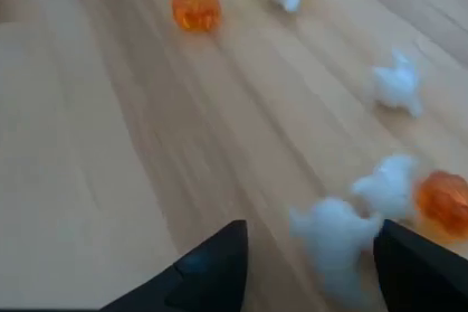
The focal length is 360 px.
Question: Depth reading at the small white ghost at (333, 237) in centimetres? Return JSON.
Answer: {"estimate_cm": 11.3}

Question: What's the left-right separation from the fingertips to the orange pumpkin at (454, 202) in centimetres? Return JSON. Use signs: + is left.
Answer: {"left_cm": -4.4}

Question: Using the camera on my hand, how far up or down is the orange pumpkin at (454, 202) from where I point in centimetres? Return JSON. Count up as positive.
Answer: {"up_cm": 0.8}

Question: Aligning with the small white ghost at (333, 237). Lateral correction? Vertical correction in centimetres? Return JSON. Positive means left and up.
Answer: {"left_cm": -0.7, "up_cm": -0.3}

